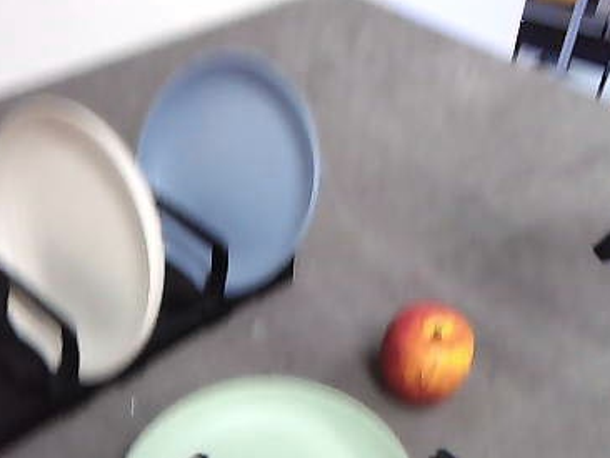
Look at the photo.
grip width for the apple @ <429, 342>: 6.6 cm
